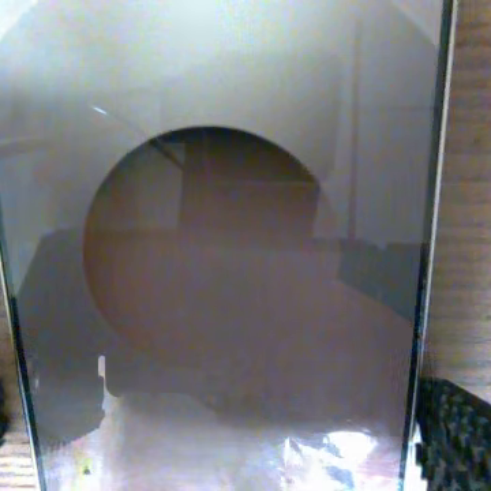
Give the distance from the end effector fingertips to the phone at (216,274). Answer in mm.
29 mm

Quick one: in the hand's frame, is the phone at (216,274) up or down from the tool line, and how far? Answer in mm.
29 mm up

